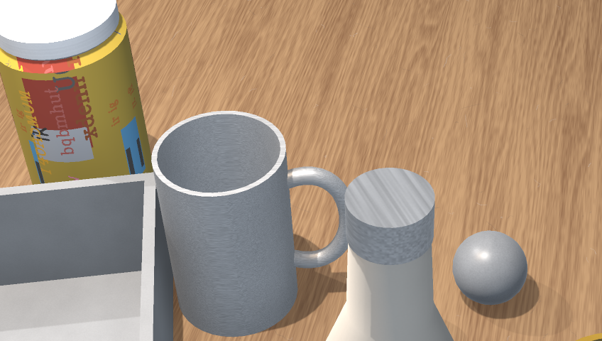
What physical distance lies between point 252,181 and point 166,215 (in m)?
0.07

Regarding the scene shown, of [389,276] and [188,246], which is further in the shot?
[188,246]

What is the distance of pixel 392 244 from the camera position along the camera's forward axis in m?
0.35

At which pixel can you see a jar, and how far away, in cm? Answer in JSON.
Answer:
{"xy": [72, 89], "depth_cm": 60.2}

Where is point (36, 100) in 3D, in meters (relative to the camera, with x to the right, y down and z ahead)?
(-0.152, -0.040, 0.607)

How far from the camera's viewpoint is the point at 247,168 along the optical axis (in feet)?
2.03

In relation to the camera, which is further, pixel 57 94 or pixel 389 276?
pixel 57 94

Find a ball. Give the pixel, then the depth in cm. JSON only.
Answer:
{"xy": [490, 268], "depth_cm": 59.2}

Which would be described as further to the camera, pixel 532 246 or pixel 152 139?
pixel 152 139

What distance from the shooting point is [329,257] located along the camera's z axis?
0.61 m

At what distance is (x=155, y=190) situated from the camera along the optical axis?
0.60 meters

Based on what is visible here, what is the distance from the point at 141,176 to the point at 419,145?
0.709 ft

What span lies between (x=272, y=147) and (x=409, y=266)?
246 millimetres

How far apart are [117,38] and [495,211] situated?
262 mm

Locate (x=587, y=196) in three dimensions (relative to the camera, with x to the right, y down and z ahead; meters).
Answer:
(0.186, 0.017, 0.687)

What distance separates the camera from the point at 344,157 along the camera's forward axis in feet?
2.40

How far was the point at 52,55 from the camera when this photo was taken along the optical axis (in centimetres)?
58.9

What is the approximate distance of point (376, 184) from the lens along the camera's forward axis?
357 mm

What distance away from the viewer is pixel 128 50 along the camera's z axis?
0.63 metres
